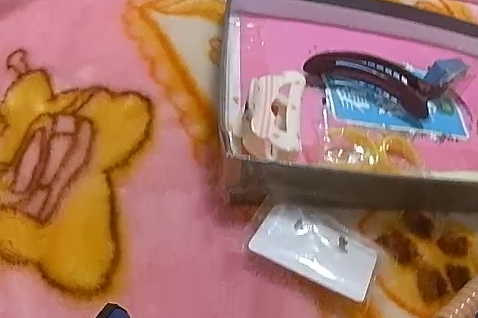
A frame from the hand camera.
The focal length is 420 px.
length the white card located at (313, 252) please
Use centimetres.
It's 6.7 cm long.
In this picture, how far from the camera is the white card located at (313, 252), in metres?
0.217 m, roughly.
